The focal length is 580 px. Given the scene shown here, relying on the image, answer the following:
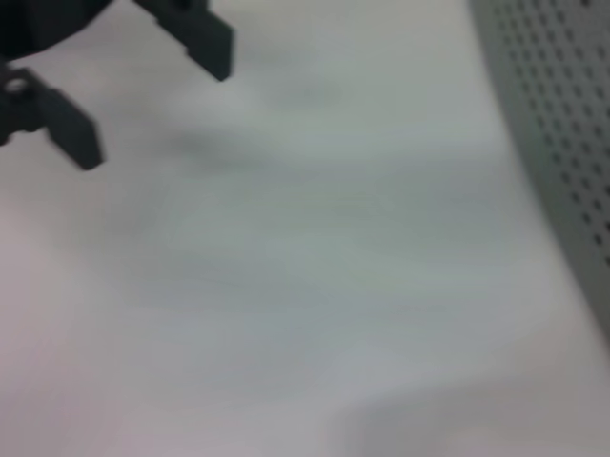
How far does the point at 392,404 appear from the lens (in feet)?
0.796

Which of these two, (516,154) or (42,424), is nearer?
(42,424)

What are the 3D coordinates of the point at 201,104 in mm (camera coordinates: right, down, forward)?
(-61, -70, 323)

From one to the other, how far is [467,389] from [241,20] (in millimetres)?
248

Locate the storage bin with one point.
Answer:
(562, 123)

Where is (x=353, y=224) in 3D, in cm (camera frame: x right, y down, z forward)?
(2.1, -0.3, 28.5)

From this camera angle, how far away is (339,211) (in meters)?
0.288

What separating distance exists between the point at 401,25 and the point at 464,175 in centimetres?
11.1

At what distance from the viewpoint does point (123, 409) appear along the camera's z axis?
0.244m

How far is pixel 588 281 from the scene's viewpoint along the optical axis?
0.251 meters

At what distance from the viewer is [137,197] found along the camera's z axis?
295 mm

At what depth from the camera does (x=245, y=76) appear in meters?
0.332

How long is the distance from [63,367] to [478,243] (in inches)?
7.76

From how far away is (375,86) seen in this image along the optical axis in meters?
0.326

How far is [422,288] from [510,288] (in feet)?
0.130

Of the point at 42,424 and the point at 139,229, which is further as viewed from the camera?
the point at 139,229

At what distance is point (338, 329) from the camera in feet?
0.850

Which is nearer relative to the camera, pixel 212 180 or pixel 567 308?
pixel 567 308
